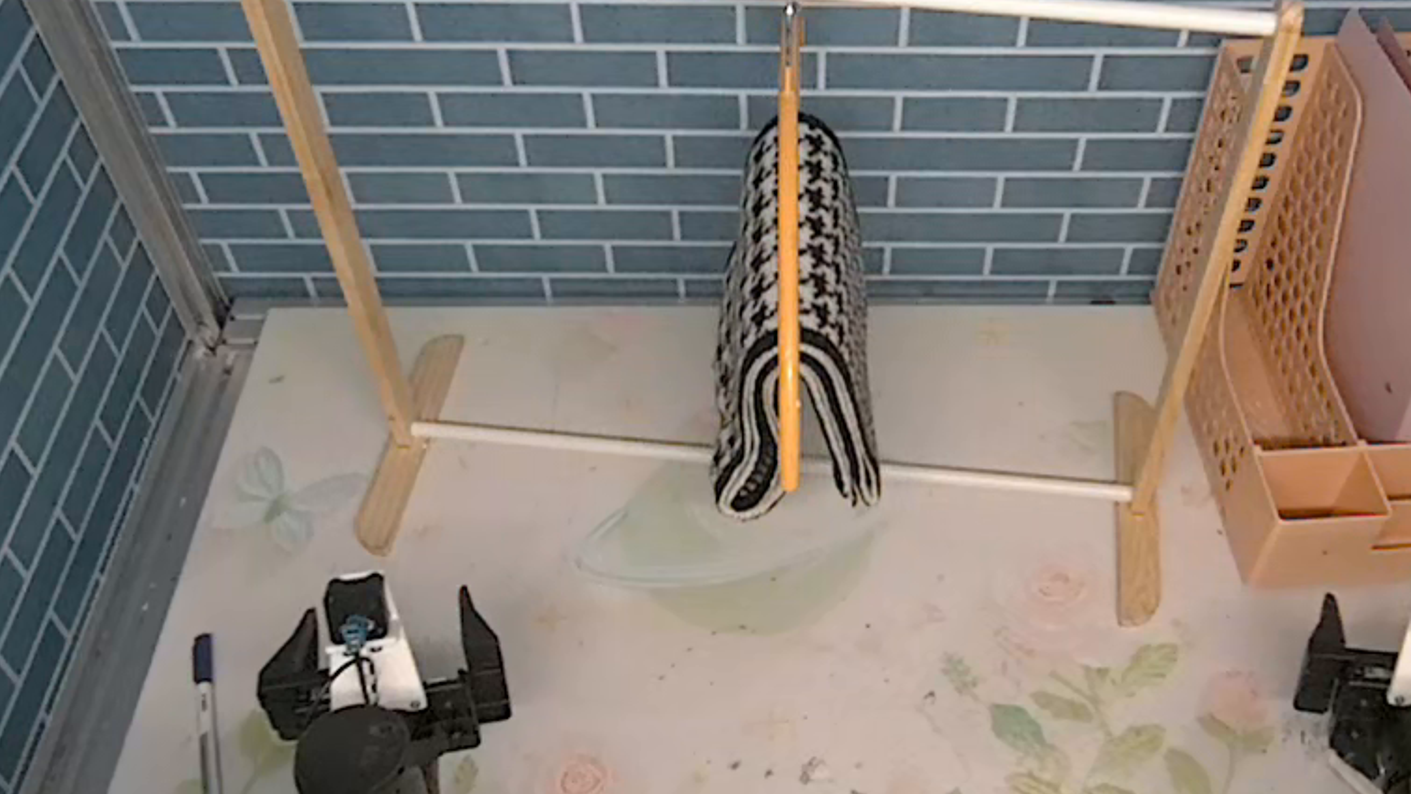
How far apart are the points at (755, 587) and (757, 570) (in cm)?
1.7
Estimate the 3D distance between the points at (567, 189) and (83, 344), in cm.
40.0
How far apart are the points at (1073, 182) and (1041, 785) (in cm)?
50.7
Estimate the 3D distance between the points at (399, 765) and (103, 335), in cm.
60.0
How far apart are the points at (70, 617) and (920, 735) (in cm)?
66.0
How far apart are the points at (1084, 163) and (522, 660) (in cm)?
60.5
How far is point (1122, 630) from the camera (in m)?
1.03
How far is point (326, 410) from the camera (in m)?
1.16
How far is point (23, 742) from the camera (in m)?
1.01
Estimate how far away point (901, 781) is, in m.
0.95
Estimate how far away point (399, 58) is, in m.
1.06
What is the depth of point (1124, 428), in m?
1.15
